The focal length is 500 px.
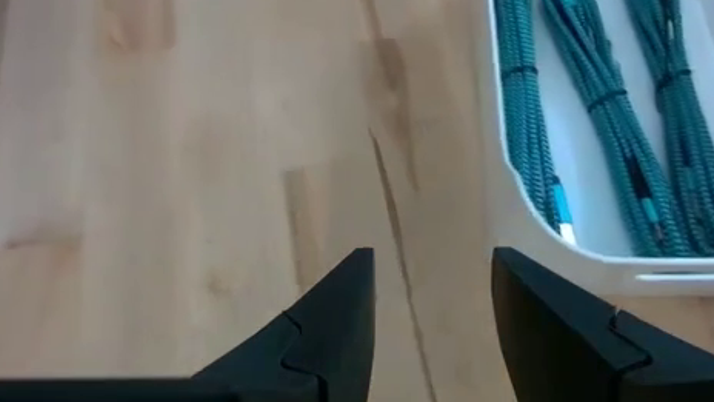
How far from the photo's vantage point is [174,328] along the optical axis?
0.688 feet

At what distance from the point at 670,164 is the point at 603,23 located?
0.272 feet

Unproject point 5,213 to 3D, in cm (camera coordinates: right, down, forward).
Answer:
(-15.4, 0.5, 23.2)

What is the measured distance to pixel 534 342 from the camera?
8.1cm

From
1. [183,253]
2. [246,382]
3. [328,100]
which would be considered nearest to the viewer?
[246,382]

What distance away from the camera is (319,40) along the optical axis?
25.9 cm

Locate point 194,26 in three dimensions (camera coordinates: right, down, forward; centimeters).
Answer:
(-8.4, -9.1, 26.7)

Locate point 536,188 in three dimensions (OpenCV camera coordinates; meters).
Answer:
(0.072, -0.005, 0.197)

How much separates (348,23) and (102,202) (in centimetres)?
14.6

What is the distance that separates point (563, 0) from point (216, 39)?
0.175 meters

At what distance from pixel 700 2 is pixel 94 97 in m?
0.309

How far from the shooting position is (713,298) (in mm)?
199

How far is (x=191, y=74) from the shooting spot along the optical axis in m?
0.255

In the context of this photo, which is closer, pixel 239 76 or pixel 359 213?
pixel 359 213

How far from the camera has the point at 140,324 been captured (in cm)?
21.1

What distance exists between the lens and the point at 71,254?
0.734ft

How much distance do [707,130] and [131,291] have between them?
0.834 feet

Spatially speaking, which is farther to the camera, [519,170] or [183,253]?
[183,253]

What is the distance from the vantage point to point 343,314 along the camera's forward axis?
0.243ft

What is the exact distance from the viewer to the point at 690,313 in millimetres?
198

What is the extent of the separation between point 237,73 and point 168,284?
10.7 centimetres

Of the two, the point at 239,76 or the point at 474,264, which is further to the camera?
the point at 239,76

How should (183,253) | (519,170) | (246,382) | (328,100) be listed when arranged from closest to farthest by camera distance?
(246,382)
(519,170)
(183,253)
(328,100)
